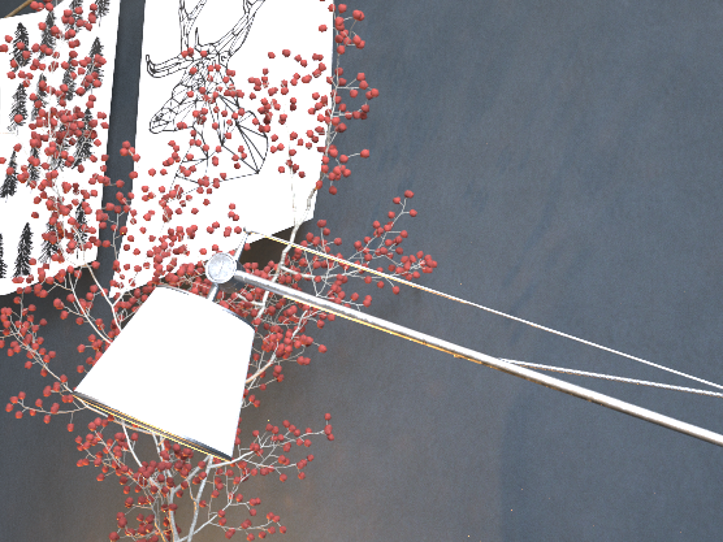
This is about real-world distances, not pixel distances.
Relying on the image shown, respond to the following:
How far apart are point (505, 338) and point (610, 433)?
0.61 ft

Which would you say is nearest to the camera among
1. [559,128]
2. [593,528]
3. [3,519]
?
[593,528]

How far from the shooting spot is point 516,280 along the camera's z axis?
1296mm

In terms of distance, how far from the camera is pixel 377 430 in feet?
4.60

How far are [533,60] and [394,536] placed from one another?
1.91ft

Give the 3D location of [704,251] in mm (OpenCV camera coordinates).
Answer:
(336, -19, 1126)

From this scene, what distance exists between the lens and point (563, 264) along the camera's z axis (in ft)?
4.11

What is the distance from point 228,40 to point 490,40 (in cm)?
44

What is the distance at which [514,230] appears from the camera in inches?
51.8

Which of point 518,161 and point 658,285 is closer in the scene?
point 658,285

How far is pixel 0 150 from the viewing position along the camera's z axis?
2183mm

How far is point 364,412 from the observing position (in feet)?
4.68

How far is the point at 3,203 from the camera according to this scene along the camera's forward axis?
6.94 ft

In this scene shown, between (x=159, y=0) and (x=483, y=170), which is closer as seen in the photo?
(x=483, y=170)

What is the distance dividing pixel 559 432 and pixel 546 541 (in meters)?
0.11

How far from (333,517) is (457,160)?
47cm

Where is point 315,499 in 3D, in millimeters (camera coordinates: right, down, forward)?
(-59, 291, 1455)

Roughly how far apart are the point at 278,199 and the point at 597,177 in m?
0.42

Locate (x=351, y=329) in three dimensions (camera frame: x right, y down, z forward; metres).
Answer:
(-0.01, 0.08, 1.48)

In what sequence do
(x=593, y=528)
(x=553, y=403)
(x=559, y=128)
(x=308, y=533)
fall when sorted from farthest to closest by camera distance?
1. (x=308, y=533)
2. (x=559, y=128)
3. (x=553, y=403)
4. (x=593, y=528)

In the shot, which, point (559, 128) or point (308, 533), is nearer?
point (559, 128)

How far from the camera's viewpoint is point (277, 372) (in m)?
1.18

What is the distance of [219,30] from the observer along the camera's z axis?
1711 mm
